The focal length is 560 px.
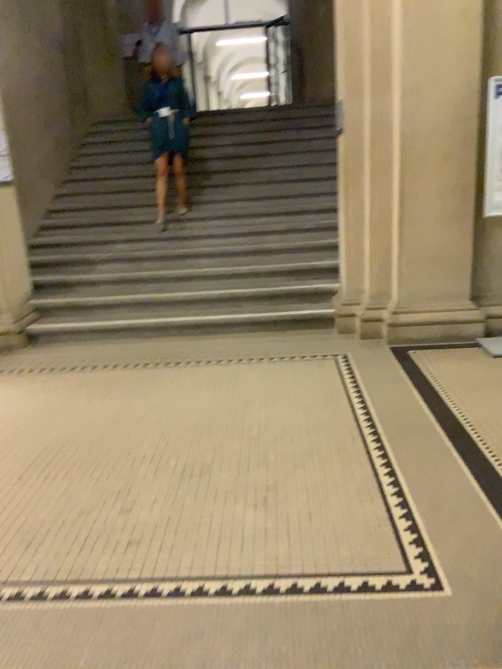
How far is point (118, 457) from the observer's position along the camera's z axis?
2.83m

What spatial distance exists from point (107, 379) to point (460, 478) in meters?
2.54

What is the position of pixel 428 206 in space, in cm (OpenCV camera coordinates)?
(130, -88, 408)

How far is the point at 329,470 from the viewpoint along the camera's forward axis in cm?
258

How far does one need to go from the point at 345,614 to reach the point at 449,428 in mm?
1412

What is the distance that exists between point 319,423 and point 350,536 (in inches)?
38.6

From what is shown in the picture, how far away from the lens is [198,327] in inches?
196

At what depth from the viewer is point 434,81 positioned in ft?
12.6

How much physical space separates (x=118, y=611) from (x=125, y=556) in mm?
275

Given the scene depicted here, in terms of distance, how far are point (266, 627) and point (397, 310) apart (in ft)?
9.77

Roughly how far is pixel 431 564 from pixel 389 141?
10.2 feet

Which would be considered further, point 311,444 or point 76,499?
point 311,444

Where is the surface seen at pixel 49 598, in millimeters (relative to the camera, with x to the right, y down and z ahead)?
(-691, 936, 1931)

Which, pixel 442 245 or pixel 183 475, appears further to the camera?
pixel 442 245

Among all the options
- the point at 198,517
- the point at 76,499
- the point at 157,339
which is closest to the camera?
the point at 198,517

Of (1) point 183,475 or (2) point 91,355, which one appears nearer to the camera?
(1) point 183,475

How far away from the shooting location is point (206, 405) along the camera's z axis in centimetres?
343

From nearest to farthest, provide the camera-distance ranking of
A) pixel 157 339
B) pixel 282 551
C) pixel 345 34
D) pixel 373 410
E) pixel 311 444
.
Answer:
pixel 282 551 → pixel 311 444 → pixel 373 410 → pixel 345 34 → pixel 157 339

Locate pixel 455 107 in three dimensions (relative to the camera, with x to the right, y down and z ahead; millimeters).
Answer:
(1421, -1525, 3879)

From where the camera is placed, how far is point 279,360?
13.3 ft

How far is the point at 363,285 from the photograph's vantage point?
447 cm

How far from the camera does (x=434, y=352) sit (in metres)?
3.99

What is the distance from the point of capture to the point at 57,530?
2.26 meters
